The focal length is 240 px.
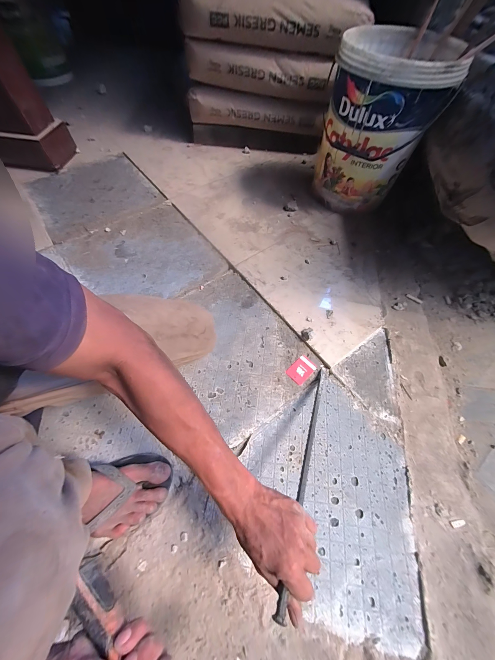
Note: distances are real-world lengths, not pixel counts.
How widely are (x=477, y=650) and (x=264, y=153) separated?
1417 millimetres

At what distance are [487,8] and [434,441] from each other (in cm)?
107.5

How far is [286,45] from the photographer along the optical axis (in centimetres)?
76.8

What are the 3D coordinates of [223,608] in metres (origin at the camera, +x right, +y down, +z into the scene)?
(-0.038, 0.435, 0.377)

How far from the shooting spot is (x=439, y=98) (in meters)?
0.559

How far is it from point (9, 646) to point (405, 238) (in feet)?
3.422

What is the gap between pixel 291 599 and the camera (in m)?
0.286

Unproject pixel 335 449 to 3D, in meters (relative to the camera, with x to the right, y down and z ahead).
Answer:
(0.179, 0.243, 0.493)

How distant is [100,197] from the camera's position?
0.860m

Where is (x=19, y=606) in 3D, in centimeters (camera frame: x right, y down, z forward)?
(-9.7, 11.8, 10.3)

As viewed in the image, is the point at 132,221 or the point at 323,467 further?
the point at 132,221

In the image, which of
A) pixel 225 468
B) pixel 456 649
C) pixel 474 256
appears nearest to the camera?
pixel 225 468

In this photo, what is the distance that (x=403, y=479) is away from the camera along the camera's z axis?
0.470 metres

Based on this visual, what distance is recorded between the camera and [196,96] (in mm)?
900

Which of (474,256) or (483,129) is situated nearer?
(483,129)

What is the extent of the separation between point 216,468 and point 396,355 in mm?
515

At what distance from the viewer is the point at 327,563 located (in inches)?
16.06

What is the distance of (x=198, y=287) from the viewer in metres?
0.680

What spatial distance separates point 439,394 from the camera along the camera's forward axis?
0.559m

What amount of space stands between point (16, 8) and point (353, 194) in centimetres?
169.0

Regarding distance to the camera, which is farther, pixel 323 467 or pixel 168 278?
pixel 168 278

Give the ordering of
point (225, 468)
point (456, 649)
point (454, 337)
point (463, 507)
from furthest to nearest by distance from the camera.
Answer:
point (454, 337) → point (463, 507) → point (456, 649) → point (225, 468)

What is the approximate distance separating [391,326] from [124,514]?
2.313ft
